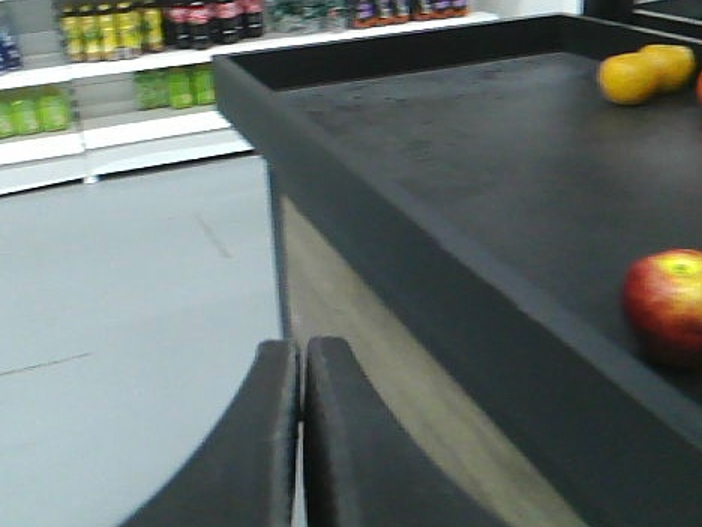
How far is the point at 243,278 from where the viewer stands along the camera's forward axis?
83.02 inches

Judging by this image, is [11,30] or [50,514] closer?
[50,514]

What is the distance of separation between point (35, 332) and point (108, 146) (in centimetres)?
109.5

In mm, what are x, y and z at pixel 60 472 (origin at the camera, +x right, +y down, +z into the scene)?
(-564, 404, 1446)

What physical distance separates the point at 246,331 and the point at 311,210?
3.272ft

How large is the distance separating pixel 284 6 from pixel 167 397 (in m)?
2.049

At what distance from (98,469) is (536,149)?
1026 millimetres

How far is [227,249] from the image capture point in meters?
2.274

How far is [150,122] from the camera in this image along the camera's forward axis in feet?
9.675

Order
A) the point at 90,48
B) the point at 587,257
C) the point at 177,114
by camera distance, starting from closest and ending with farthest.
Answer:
the point at 587,257 → the point at 90,48 → the point at 177,114

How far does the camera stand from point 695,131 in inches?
40.86

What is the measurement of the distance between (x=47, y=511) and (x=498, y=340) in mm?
1111

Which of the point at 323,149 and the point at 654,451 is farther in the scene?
the point at 323,149

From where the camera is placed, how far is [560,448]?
20.36 inches

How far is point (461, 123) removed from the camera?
3.607ft

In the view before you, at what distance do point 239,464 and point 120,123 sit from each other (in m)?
3.074

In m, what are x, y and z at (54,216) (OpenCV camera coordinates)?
(-1.034, -0.160, 2.528)

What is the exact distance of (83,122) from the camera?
2.986 meters

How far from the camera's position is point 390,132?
1.072 meters

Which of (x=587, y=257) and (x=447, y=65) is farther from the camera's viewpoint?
(x=447, y=65)

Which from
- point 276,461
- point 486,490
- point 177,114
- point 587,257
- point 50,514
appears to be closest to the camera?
point 276,461

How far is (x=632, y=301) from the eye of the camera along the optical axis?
1.838ft

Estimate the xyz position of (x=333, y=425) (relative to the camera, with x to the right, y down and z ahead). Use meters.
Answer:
(-0.002, 0.019, 0.091)
